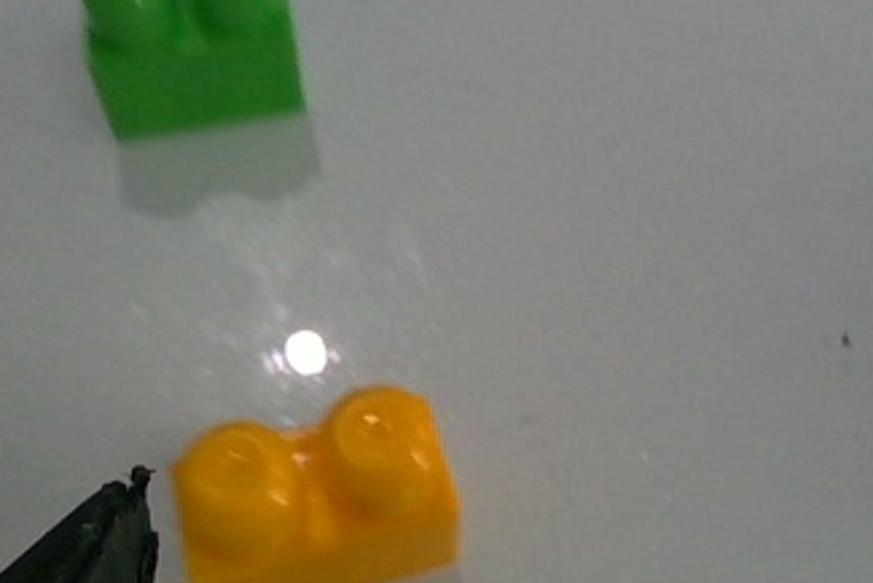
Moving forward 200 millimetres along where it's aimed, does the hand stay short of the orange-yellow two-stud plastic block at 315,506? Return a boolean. False
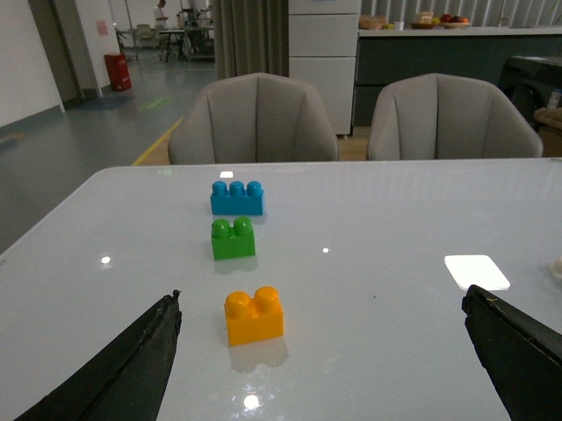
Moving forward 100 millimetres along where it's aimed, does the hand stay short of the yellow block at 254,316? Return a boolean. True
